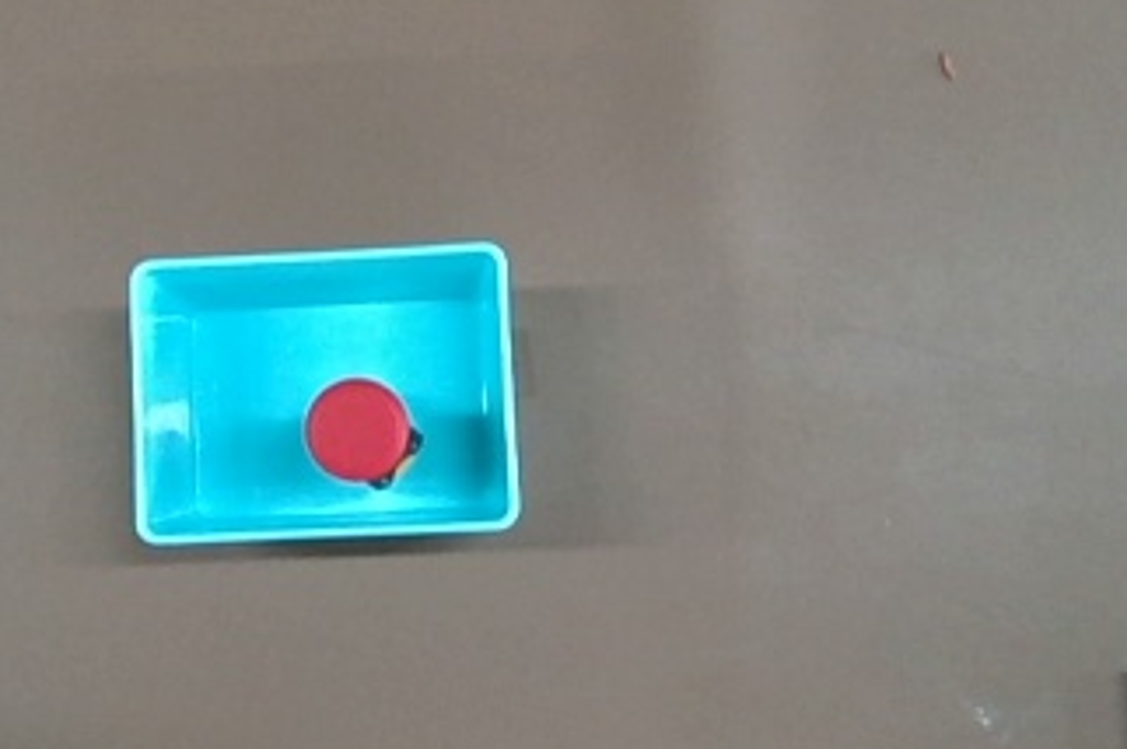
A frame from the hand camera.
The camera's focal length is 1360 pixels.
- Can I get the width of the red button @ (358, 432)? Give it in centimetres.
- 4.0 cm
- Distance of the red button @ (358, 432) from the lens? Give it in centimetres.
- 50.1 cm
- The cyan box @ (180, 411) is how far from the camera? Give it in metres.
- 0.571 m
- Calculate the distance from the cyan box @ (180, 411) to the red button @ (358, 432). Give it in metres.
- 0.104 m
